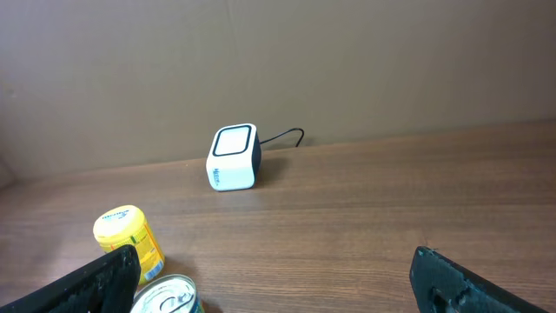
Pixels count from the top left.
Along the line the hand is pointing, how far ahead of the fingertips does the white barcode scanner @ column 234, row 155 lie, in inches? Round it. 16
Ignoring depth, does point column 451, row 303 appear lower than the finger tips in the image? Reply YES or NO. YES
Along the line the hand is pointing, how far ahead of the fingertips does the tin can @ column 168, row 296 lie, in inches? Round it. 5
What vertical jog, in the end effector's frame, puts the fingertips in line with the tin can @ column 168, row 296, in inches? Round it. down by 7
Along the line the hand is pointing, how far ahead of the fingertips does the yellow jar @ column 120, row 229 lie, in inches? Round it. 7
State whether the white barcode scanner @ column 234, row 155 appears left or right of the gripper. left
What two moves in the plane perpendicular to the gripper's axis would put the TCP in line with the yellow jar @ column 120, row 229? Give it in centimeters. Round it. left by 18 and down by 14
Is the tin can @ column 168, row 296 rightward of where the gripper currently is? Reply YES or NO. NO
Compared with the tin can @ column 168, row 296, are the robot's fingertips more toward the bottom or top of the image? top
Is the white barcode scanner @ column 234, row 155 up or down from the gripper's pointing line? down
